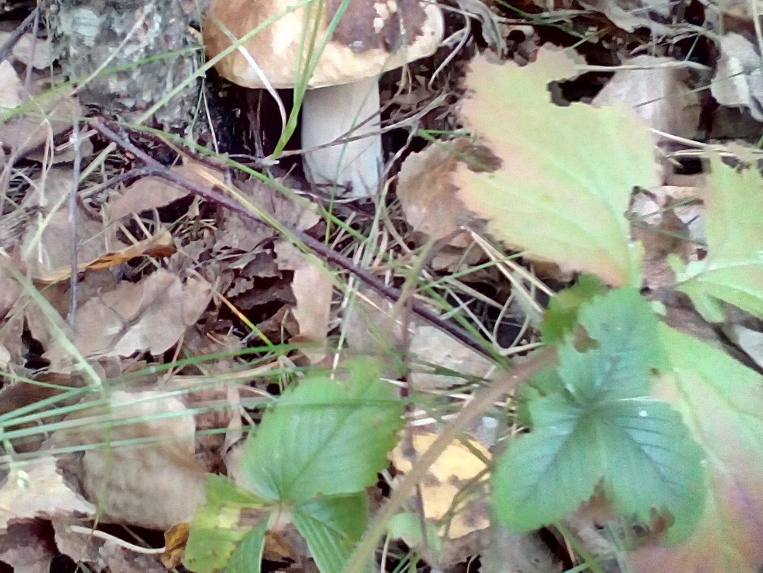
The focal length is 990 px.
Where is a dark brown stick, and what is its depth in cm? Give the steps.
Pixel: (297, 233)
Edges: (91, 124), (499, 360)
Apparent span = sqrt((499 - 91)**2 + (360 - 124)**2) = 471 px
Real span ~ 21.7 cm
Depth = focal length * real span / apparent span = 990 * 21.7 / 471 = 45.6 cm
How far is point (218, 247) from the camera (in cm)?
47.7
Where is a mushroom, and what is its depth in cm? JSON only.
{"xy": [327, 50], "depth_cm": 49.0}
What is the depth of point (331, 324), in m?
0.448
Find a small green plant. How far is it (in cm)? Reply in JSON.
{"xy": [301, 484], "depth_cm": 31.2}
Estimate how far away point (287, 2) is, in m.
0.494
